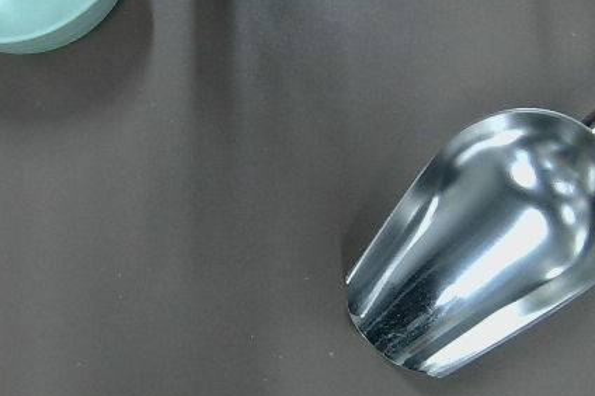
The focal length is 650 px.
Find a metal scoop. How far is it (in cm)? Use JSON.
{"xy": [497, 242], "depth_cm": 33.1}
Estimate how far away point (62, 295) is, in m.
0.371
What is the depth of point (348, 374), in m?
0.351
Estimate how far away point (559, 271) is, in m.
0.323
